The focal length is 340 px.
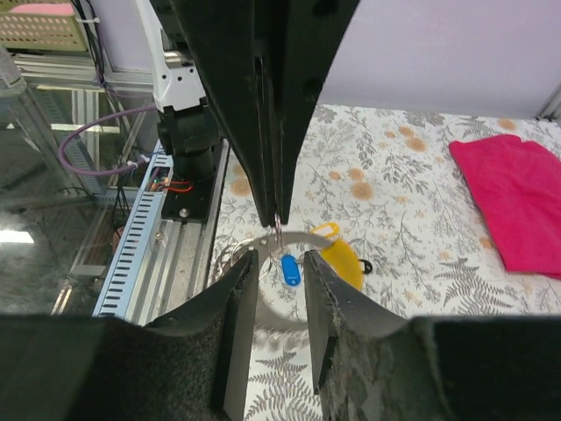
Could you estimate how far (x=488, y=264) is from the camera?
511mm

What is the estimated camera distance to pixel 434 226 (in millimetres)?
547

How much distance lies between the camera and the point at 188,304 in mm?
87

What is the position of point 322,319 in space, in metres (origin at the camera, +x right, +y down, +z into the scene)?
(0.010, 0.027, 0.089)

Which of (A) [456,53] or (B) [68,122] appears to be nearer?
(B) [68,122]

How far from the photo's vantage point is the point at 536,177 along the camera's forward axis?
597 mm

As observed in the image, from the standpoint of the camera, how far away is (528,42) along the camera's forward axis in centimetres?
68.7

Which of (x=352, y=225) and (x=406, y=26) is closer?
(x=352, y=225)

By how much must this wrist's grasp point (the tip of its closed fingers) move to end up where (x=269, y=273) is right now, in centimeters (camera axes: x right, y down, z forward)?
(-1.9, 6.3, 32.8)

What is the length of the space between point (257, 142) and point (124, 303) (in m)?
0.38

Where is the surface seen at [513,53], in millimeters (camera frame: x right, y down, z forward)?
(477, -335, 704)

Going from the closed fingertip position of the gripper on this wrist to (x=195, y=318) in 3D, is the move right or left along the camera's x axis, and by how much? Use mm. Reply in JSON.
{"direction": "left", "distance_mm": 19}

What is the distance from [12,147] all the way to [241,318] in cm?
70.4

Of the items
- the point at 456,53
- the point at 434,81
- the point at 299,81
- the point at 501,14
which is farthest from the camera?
the point at 434,81

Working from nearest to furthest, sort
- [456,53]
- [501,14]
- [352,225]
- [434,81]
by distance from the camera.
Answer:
[352,225] → [501,14] → [456,53] → [434,81]

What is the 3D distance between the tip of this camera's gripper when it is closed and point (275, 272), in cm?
33.5

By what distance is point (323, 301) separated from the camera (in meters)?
0.09

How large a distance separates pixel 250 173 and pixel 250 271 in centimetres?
5.0

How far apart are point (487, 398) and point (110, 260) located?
0.52m

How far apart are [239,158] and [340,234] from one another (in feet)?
1.30

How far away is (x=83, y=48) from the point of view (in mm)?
770

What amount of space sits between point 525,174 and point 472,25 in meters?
0.31

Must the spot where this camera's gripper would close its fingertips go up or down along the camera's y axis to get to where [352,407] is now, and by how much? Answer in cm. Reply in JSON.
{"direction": "down", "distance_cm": 1.7}

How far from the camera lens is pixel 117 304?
17.10 inches

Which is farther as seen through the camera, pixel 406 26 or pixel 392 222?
pixel 406 26

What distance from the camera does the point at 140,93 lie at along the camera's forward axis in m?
0.74

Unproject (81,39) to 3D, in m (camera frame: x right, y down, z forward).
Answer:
(-0.450, -0.388, 0.754)
